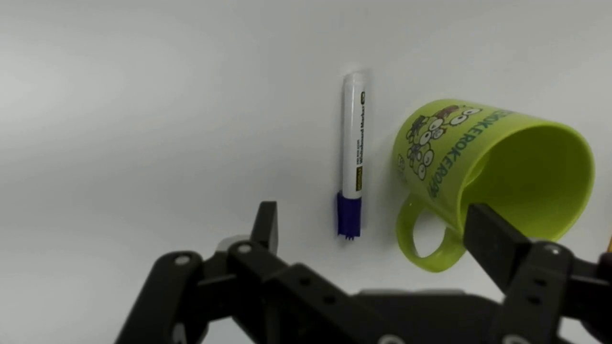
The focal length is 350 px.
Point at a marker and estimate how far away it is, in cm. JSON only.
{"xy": [353, 148], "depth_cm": 26.4}
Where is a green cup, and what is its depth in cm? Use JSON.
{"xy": [483, 144], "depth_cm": 19.4}
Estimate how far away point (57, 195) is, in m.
0.255
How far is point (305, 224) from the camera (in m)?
0.295
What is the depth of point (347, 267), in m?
0.317
